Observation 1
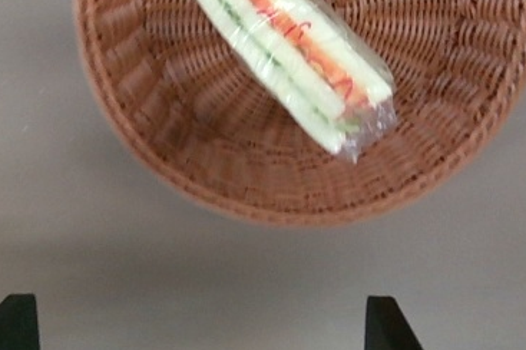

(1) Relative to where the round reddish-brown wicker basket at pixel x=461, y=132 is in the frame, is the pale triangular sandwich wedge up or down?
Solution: up
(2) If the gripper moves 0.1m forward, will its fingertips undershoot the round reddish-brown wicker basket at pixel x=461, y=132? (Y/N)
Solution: Y.
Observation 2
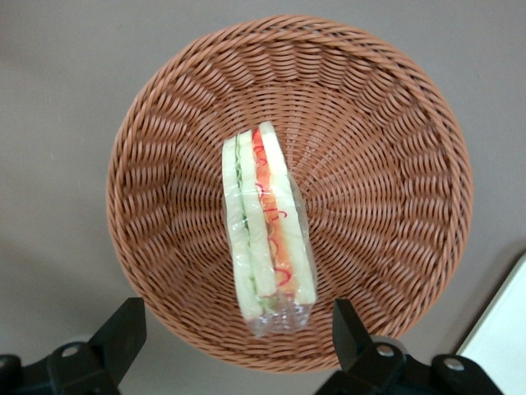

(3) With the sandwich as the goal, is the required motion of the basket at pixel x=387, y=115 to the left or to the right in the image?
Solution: left
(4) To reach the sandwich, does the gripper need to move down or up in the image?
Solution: up
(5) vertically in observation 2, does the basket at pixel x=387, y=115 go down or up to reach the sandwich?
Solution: down
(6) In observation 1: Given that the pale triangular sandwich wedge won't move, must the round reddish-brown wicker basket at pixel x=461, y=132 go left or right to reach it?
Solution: left
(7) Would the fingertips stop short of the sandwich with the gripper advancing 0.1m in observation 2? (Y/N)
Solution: N.
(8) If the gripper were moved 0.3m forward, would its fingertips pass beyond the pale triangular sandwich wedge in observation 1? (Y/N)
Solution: Y.
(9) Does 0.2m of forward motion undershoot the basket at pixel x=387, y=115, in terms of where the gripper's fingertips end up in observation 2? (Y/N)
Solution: N.
